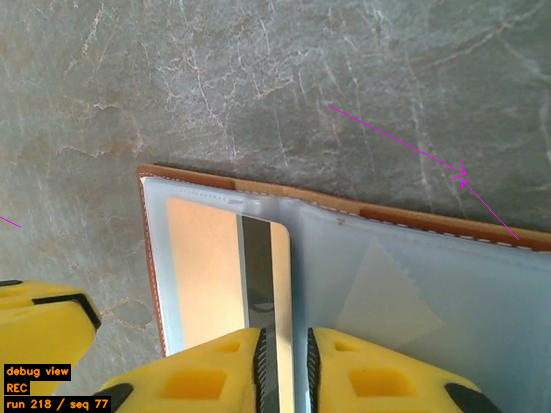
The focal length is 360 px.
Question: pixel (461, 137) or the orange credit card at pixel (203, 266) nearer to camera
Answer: pixel (461, 137)

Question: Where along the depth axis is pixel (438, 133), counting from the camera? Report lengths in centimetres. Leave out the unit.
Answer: 7.0

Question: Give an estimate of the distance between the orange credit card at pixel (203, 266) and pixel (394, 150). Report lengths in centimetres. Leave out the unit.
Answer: 7.3

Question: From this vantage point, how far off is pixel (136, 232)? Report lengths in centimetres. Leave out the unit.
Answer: 17.0

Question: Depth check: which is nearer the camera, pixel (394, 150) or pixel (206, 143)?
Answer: pixel (394, 150)

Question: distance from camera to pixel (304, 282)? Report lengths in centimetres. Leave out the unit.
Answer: 9.3

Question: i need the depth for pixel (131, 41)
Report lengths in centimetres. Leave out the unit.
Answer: 13.5

